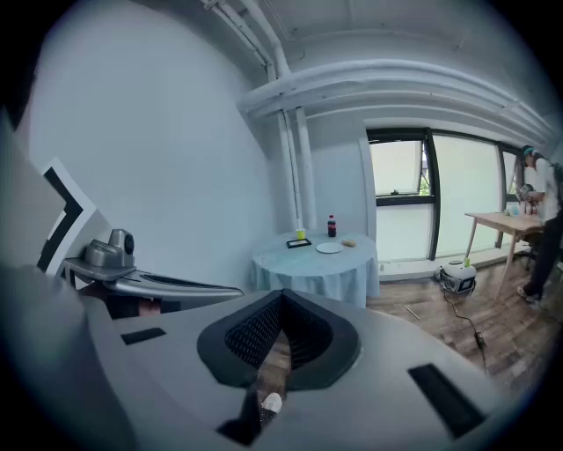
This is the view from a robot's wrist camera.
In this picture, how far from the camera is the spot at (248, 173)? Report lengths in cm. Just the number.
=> 113.7
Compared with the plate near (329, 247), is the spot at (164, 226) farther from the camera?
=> no
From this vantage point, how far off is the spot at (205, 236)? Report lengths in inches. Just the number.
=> 28.5
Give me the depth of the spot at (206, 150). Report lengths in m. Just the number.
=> 0.726
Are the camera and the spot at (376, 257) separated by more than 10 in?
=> yes
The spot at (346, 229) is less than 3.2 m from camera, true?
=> yes
